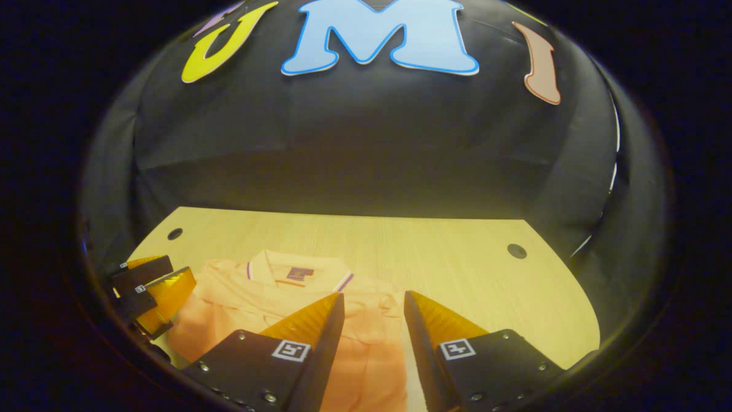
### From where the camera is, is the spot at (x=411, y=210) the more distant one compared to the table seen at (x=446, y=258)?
Yes.

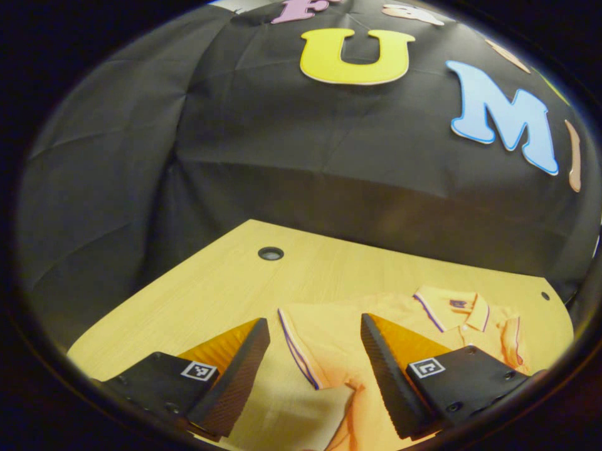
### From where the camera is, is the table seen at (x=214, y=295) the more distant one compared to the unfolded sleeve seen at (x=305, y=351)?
Yes.

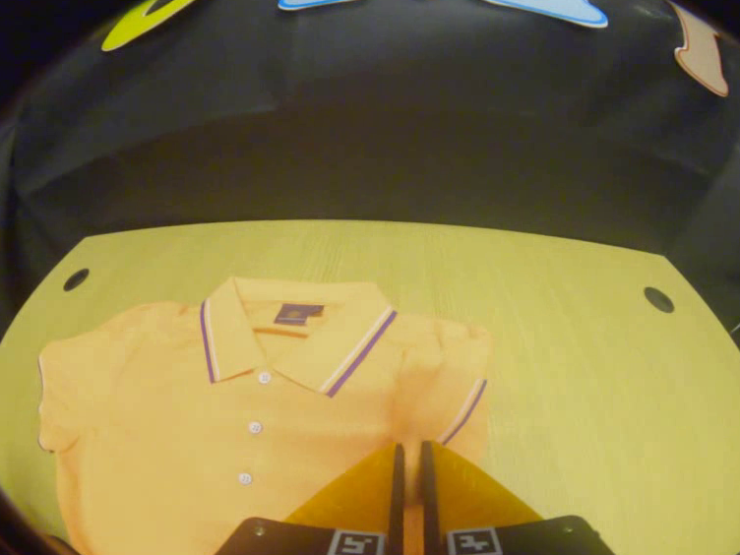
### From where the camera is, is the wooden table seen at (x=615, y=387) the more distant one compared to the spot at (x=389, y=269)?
No.

